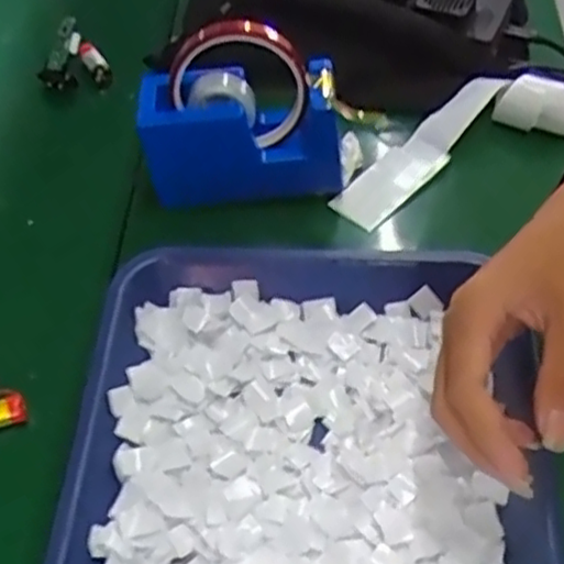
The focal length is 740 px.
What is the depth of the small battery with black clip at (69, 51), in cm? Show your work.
Opposite edges: (37, 74), (112, 74)
Physical size ~ 6.1 cm
Apparent size = 112 - 37 = 75 px
Depth = focal length * physical size / apparent size = 740 * 6.1 / 75 = 60.2 cm
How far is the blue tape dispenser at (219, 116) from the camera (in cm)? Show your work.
Opposite edges: (135, 113), (335, 113)
Physical size ~ 13.3 cm
Apparent size = 335 - 135 = 200 px
Depth = focal length * physical size / apparent size = 740 * 13.3 / 200 = 49.2 cm
